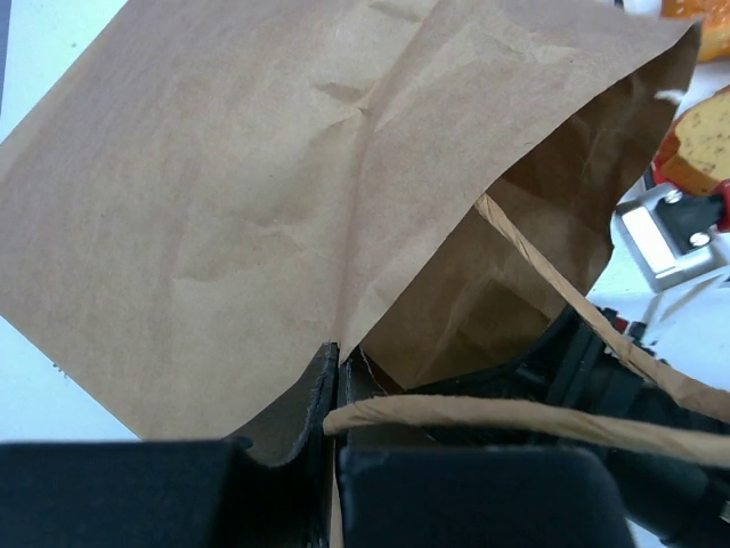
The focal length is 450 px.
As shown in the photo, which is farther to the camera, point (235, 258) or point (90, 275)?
point (90, 275)

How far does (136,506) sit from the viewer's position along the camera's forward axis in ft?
0.10

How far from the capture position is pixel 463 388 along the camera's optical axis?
204mm

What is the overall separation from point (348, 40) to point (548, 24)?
0.317ft

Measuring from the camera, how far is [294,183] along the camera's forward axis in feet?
0.72

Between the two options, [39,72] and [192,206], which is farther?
[39,72]

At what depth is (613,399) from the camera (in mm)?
164

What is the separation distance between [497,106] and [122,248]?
21.3 cm

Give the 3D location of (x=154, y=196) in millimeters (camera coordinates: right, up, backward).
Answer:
(-123, 46, -250)

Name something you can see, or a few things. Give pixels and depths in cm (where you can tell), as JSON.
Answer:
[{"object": "paper", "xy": [229, 207], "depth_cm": 23.1}, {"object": "twisted handle", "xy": [513, 418]}]

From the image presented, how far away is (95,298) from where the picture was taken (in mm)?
249

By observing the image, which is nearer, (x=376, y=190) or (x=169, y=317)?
(x=376, y=190)

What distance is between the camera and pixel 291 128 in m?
0.22

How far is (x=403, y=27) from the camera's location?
20.6 centimetres

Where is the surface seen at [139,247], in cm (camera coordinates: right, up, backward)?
(-13.0, 1.7, -24.7)

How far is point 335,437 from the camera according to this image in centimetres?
7.9

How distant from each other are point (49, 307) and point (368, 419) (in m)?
0.26
